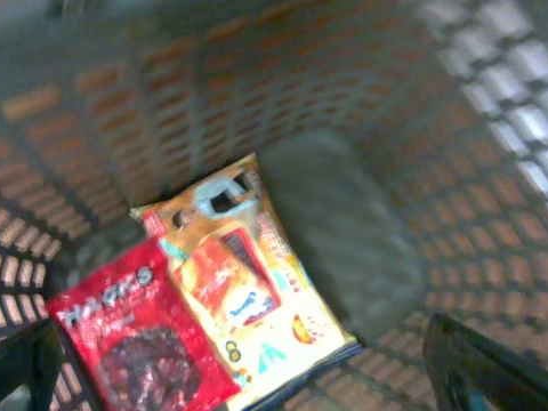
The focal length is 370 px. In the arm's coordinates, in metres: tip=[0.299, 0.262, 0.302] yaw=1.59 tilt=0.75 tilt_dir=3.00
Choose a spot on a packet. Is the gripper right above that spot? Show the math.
Packet: at (156, 370)
Where the gripper would land: (201, 320)
Error right in the image ≈ -0.038 m
Error up in the image ≈ -0.043 m
Image right, in the arm's axes = (cos(yaw), sin(yaw)) = (cos(1.59), sin(1.59)) = (-0.019, 1.000)
Image up, in the arm's axes = (-sin(yaw), cos(yaw)) = (-1.000, -0.019)
Move = error right * image right + error up * image up = -0.038 * (-0.019, 1.000) + (-0.043) * (-1.000, -0.019) = (0.044, -0.037) m
Goal = tip + move = (0.299, 0.262) + (0.044, -0.037) = (0.343, 0.225) m
Length of the move = sqrt(0.044^2 + (-0.037)^2) = 0.057 m
Lined up (within 0.02 m)? 0.057 >= 0.02, so no
